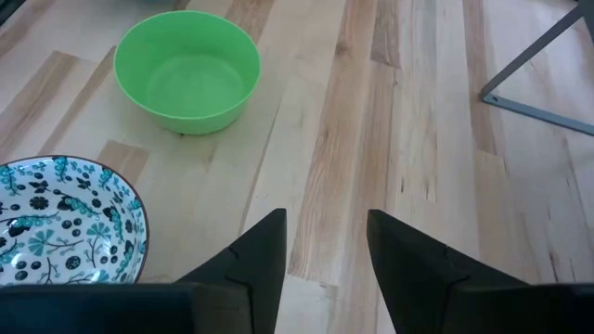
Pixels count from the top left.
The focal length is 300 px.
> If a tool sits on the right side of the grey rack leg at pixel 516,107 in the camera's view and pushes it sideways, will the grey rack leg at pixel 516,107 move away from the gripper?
no
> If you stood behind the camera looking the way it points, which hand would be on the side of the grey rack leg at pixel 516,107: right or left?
right
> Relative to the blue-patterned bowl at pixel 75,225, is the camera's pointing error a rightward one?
yes
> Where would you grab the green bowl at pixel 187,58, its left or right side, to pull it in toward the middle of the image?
right
